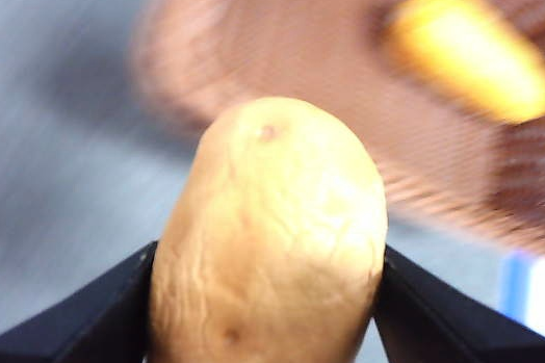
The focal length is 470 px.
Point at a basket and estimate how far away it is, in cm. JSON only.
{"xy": [360, 86], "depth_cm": 31.6}
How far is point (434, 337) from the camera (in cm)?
9.1
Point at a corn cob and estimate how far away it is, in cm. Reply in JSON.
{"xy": [469, 50], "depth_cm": 31.5}
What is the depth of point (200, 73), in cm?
22.8
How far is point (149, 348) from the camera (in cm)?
10.6
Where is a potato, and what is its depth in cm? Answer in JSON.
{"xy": [266, 258], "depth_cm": 9.2}
